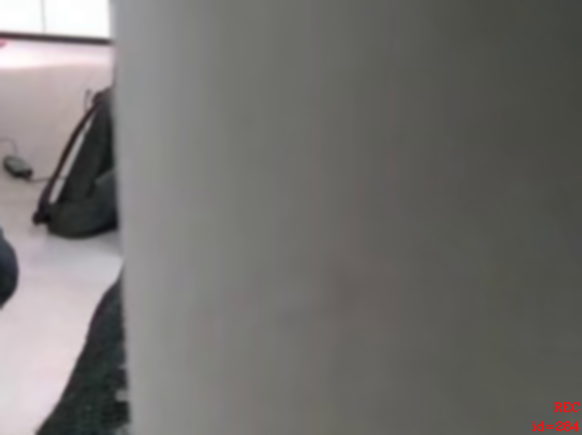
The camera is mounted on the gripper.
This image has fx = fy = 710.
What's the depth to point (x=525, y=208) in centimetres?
Close to 4.4 cm.
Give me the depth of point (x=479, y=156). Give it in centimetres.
The camera is 4.3 cm from point (x=479, y=156).
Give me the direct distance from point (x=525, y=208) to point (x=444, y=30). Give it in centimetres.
About 1.2 cm.
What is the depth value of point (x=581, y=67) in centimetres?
Estimated at 4.1 cm.
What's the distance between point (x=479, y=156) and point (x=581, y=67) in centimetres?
Around 0.7 cm, point to point.
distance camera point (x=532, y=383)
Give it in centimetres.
Approximately 4.8 cm.
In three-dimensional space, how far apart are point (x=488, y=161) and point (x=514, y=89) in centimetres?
That's roughly 0.4 cm.
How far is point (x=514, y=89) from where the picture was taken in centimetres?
About 4.2 cm.
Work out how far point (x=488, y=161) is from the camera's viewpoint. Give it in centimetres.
The depth is 4.3 cm.
